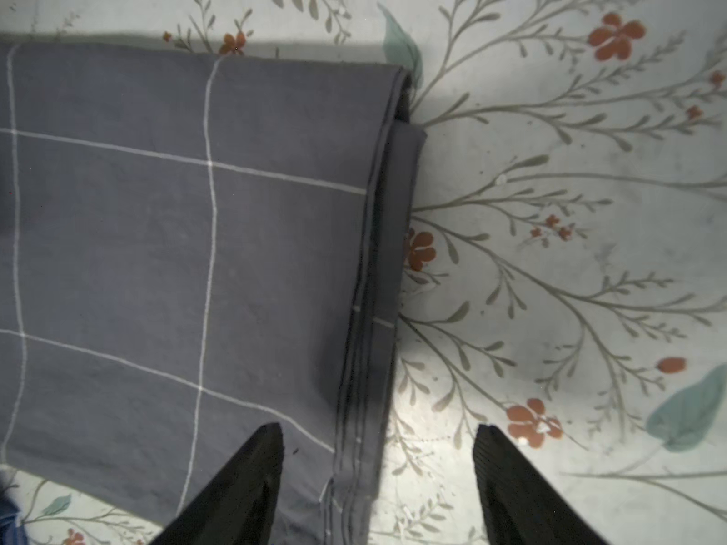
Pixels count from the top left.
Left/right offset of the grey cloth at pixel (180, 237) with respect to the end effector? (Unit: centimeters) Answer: 7.7 cm to the left
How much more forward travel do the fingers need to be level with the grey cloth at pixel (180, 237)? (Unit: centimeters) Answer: about 4.4 cm
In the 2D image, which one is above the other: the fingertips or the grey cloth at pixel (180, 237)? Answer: the grey cloth at pixel (180, 237)
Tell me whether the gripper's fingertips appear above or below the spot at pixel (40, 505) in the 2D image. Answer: above
